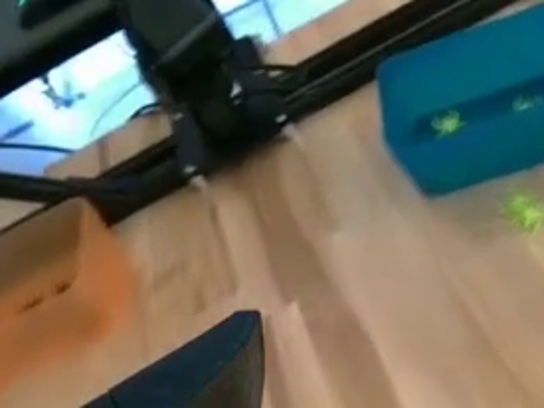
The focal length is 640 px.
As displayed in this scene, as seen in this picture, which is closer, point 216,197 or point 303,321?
point 303,321

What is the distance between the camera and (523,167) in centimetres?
49.3

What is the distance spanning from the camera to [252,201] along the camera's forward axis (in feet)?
2.073

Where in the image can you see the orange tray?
(20,294)

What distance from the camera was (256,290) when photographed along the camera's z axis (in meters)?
0.549

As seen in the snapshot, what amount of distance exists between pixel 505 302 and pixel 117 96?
2675 millimetres

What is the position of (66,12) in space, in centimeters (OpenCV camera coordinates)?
(-30.0, -28.4, 102.4)

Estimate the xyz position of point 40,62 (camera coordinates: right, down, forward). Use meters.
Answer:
(-0.342, -0.213, 1.039)

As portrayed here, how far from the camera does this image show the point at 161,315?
584mm

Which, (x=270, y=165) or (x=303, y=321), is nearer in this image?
(x=303, y=321)

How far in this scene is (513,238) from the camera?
0.458 meters

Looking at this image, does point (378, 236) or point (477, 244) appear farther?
point (378, 236)

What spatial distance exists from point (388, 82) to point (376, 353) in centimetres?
24.1

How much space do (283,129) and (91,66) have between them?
2.783 metres

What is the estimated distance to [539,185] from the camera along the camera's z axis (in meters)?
0.479

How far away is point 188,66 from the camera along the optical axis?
2.039 feet

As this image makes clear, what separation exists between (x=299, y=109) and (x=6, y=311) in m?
0.357

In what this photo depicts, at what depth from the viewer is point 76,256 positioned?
0.672m
